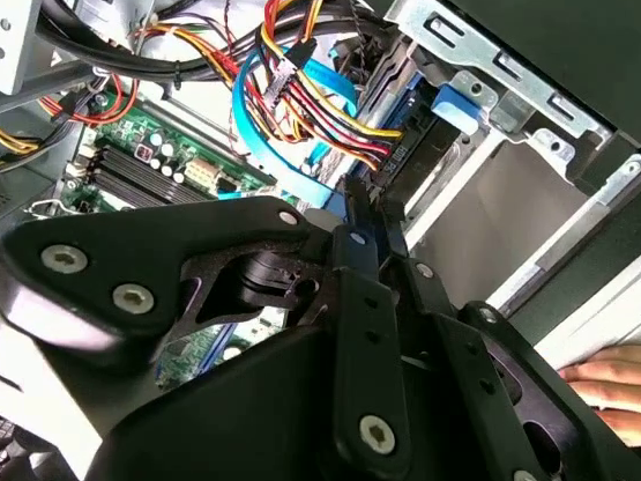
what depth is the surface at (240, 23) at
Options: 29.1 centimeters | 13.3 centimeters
29.1 centimeters
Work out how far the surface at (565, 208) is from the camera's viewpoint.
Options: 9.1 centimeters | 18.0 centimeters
18.0 centimeters
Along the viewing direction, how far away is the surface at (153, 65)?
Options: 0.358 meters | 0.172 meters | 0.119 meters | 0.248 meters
0.248 meters
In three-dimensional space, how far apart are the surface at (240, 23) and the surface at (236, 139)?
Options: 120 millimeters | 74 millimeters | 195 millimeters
74 millimeters
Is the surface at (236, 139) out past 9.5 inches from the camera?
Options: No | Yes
Yes
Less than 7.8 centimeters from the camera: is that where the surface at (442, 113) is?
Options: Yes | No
No
